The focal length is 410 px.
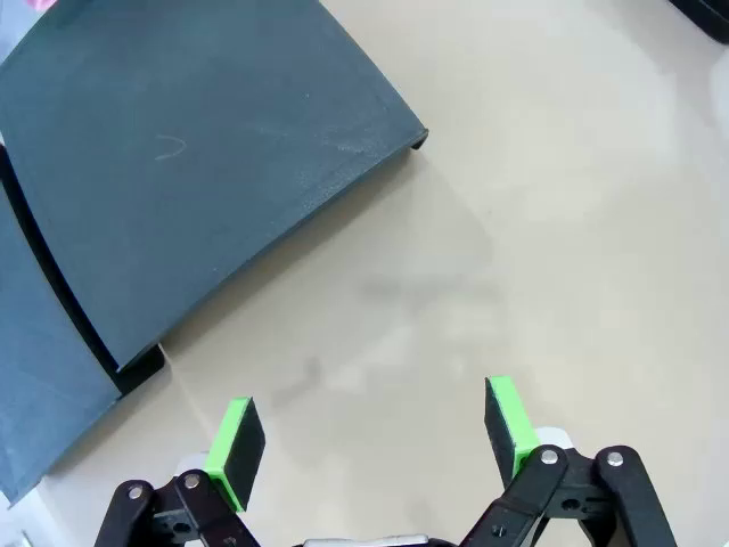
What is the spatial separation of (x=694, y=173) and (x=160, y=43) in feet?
1.159

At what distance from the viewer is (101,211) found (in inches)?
7.76

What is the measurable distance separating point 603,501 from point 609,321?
0.550 feet

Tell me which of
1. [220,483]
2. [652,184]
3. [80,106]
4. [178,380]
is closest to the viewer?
[220,483]

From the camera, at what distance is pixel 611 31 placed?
237 millimetres

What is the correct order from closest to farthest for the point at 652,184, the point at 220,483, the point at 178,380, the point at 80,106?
the point at 220,483 < the point at 80,106 < the point at 652,184 < the point at 178,380

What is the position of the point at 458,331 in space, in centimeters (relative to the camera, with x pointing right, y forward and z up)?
(5.4, 23.7, -3.0)

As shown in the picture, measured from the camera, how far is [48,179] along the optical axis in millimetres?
195

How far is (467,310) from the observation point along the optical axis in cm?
23.7

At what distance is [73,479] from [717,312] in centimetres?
53.0

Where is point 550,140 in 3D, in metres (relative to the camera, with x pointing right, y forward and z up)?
(0.119, 0.238, 0.090)

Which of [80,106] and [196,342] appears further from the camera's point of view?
[196,342]

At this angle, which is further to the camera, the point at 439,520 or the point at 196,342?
the point at 196,342

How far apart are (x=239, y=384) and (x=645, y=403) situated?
26.3cm

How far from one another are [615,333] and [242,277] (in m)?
0.240

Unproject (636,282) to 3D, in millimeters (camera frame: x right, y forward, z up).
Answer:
(169, 221, -1)

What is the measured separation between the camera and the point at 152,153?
193 millimetres

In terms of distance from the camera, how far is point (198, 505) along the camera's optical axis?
0.084m

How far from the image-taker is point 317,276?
0.254 metres

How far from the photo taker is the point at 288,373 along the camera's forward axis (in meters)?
0.251

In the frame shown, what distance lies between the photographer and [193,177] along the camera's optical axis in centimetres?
19.4

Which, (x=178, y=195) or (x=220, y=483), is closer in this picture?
(x=220, y=483)

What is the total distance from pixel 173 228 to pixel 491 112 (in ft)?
0.673
